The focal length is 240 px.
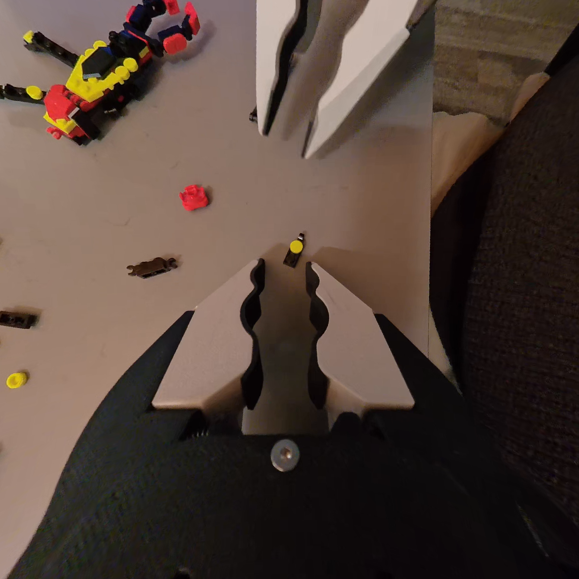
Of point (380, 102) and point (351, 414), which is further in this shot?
point (380, 102)

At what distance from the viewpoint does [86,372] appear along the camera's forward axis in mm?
137

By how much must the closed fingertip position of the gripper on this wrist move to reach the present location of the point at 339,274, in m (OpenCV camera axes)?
(0.032, 0.005, 0.004)

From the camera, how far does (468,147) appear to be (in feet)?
0.772

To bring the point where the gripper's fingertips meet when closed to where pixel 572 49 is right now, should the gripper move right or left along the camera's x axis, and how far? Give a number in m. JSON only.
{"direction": "right", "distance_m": 0.312}

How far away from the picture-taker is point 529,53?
3.768 feet

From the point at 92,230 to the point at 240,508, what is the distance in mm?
177

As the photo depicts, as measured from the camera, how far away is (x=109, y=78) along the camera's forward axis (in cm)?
15.3

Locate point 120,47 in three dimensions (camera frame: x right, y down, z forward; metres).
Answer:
(-0.108, -0.155, 0.155)

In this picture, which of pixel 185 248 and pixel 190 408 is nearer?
pixel 190 408

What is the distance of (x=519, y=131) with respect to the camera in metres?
0.148

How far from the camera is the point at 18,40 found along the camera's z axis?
0.585 ft

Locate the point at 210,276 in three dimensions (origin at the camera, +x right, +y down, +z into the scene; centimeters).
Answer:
(-4.9, -0.8, 15.2)

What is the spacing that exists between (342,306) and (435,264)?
11.1cm

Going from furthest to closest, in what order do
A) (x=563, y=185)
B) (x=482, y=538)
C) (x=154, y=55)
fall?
1. (x=154, y=55)
2. (x=563, y=185)
3. (x=482, y=538)

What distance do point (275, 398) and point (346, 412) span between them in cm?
8.8

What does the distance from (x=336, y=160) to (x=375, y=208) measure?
0.146 ft

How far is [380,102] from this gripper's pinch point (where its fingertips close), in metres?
0.147

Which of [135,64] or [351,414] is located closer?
[351,414]

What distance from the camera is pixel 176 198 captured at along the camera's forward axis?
0.527 feet

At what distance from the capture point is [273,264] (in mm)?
155

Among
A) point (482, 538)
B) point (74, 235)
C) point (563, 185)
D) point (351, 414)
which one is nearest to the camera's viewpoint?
point (482, 538)

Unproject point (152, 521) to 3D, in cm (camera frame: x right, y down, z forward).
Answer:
(-2.3, 4.0, 4.1)

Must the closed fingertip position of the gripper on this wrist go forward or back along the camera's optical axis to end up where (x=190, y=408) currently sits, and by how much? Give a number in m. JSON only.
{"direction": "back", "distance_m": 0.090}

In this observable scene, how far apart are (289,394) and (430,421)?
9.2 cm

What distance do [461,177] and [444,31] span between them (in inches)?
62.92

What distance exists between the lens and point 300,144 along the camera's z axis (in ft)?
0.569
